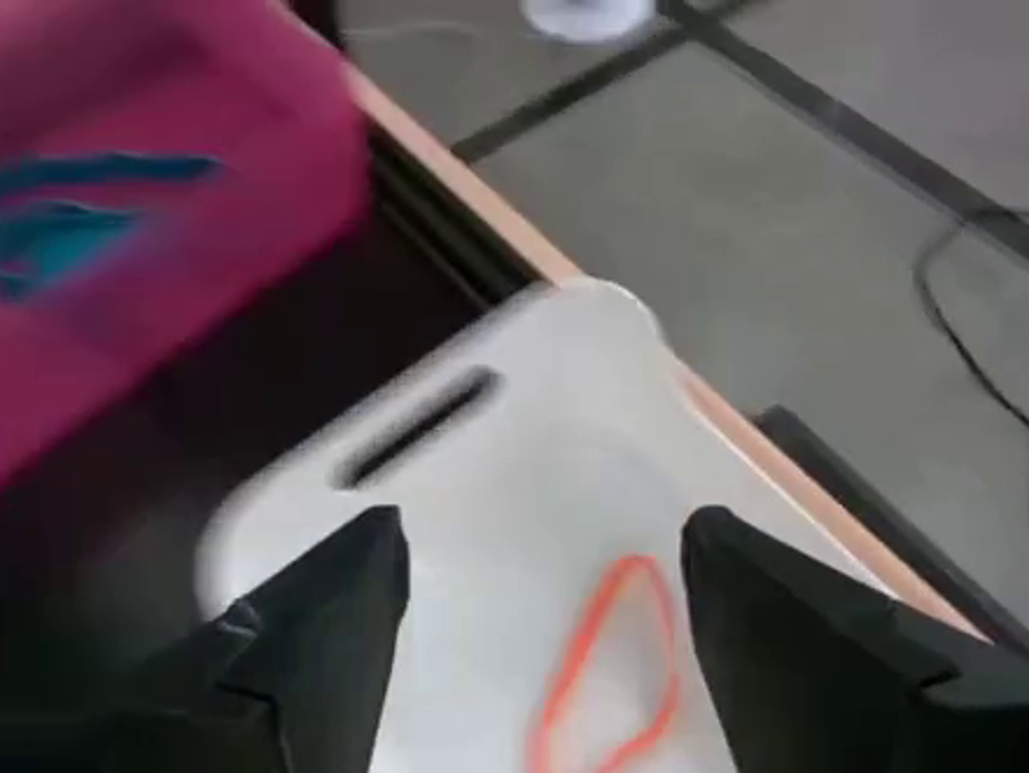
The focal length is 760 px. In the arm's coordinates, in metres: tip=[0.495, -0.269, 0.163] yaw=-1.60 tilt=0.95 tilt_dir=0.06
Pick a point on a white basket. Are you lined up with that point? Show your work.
White basket: at (444, 500)
Spot straight below the gripper: (574, 735)
Gap right in the image ≈ -0.037 m
Gap up in the image ≈ 0.067 m
Image right, in the arm's axes = (cos(yaw), sin(yaw)) = (cos(-1.60), sin(-1.60)) = (-0.029, -1.000)
Image up, in the arm's axes = (-sin(yaw), cos(yaw)) = (1.000, -0.029)
Move = gap right × image right + gap up × image up = -0.037 × (-0.029, -1.000) + 0.067 × (1.000, -0.029) = (0.068, 0.035) m
New position = tip + move = (0.495, -0.269) + (0.068, 0.035) = (0.563, -0.234) m
Distance to move = √(0.068² + 0.035²) = 0.076 m
Lined up (within 0.02 m)? 0.076 ≥ 0.02, so no
